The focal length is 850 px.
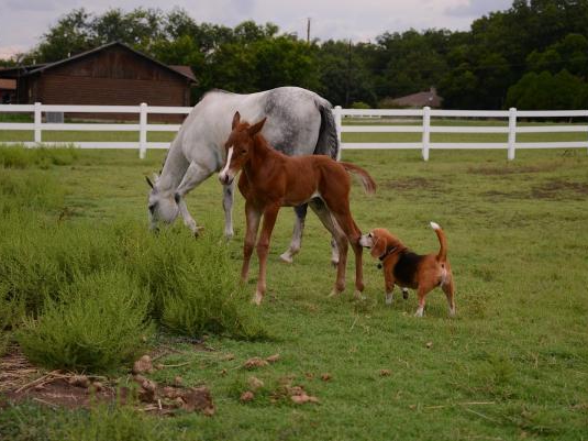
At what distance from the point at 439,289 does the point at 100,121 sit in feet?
140

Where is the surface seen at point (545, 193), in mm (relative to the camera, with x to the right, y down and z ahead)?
(4265, -466, 14507)

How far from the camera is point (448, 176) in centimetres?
1677

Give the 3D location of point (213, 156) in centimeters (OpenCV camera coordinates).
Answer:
(-94, -75, 999)

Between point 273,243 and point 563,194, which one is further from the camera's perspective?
point 563,194

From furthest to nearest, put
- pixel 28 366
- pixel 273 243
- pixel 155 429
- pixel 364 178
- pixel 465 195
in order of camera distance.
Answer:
pixel 465 195 > pixel 273 243 > pixel 364 178 > pixel 28 366 > pixel 155 429

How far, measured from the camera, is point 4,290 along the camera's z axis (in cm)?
562

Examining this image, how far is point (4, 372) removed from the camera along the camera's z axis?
4692 mm

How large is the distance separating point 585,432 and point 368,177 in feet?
11.9

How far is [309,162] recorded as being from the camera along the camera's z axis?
717 centimetres

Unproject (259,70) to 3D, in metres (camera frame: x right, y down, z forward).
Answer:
(-2.66, -11.65, 66.55)

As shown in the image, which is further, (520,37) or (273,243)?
(520,37)

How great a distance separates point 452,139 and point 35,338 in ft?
93.1

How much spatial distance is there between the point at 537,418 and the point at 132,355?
7.52ft

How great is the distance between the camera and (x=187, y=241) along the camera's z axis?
6494mm

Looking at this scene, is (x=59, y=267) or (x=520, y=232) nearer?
(x=59, y=267)

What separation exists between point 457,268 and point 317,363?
12.0 feet

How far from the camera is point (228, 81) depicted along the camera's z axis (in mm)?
66653

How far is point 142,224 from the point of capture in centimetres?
752

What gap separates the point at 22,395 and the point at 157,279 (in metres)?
1.90

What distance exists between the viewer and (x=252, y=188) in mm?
6877

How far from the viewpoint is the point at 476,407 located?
457 cm

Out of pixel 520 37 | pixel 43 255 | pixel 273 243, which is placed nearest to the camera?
pixel 43 255
